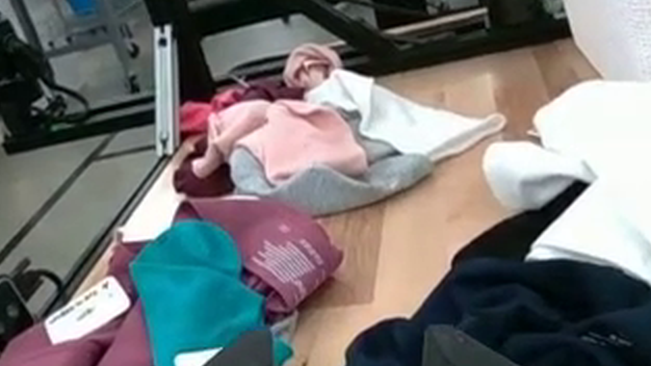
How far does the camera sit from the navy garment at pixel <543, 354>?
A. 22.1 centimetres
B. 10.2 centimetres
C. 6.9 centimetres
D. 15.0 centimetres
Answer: A. 22.1 centimetres
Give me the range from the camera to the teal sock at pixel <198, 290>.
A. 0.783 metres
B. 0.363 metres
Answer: B. 0.363 metres
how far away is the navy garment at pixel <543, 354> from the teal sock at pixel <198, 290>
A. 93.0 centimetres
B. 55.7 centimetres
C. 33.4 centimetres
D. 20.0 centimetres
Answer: D. 20.0 centimetres
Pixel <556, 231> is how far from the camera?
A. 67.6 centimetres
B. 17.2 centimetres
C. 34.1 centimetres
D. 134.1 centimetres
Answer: C. 34.1 centimetres
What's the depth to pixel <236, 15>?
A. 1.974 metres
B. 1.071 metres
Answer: B. 1.071 metres
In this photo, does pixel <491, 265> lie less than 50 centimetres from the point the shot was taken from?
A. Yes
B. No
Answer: A. Yes
